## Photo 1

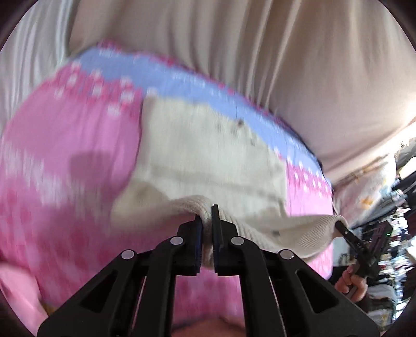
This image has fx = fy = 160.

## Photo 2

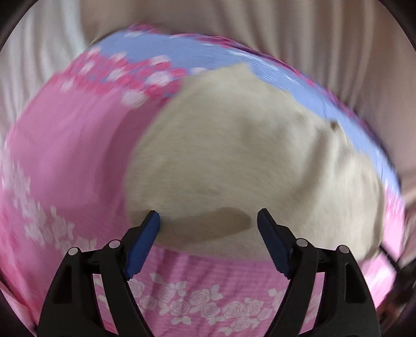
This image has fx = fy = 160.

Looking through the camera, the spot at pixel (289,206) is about 0.148 meters away.
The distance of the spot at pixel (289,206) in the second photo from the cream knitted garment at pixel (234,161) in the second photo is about 0.076 meters.
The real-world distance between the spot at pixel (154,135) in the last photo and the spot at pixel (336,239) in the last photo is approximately 0.261 meters.
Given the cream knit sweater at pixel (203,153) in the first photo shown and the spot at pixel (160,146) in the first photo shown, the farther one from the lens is the cream knit sweater at pixel (203,153) in the first photo shown.
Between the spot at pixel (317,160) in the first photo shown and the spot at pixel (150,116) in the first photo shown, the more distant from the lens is the spot at pixel (317,160) in the first photo shown.
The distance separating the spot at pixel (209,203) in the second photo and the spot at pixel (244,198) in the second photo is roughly 0.032 meters.
